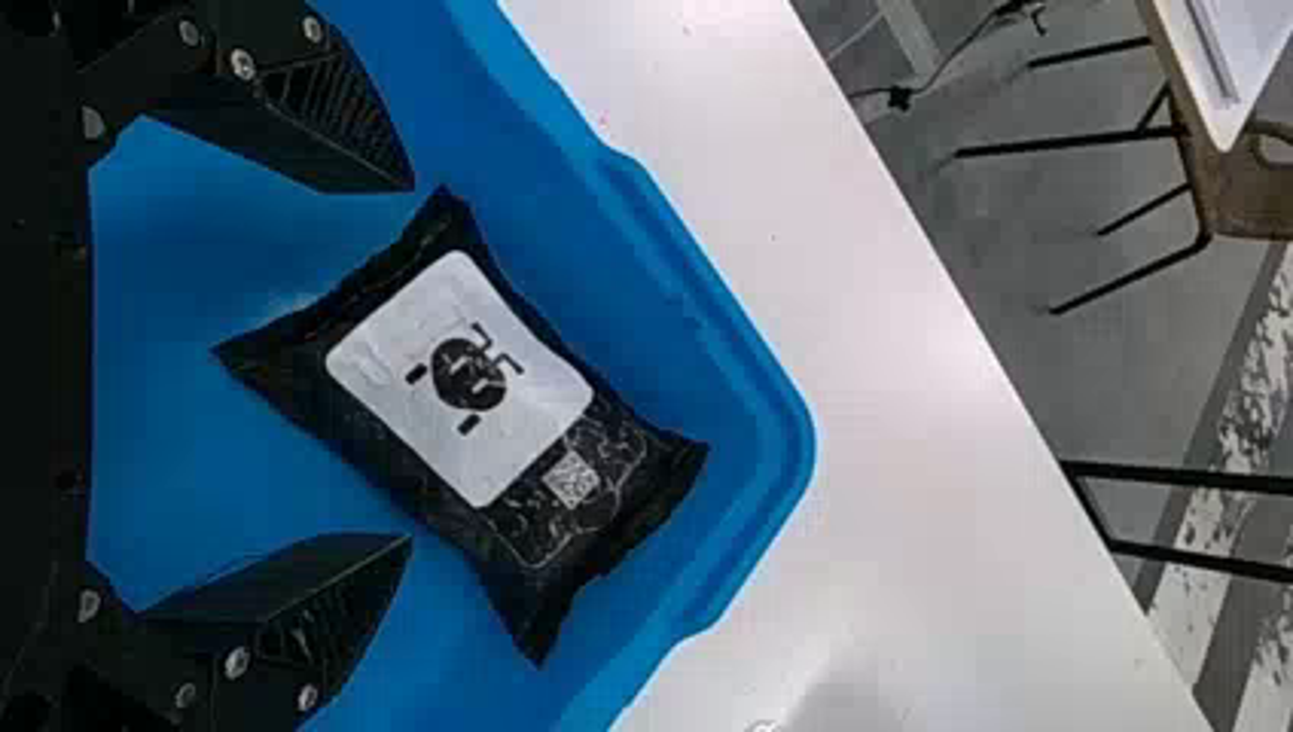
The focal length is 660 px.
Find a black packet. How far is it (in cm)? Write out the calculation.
Position in the image: (419, 370)
Edges: (343, 284), (623, 552)
Apparent span = sqrt((623 - 343)**2 + (552 - 284)**2) = 388 px
Real span ~ 12.1 cm
Depth = focal length * real span / apparent span = 660 * 12.1 / 388 = 20.6 cm
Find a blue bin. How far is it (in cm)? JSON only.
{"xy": [227, 245], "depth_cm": 19.9}
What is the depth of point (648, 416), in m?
0.24
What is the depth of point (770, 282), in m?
0.31
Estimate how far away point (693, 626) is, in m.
0.19
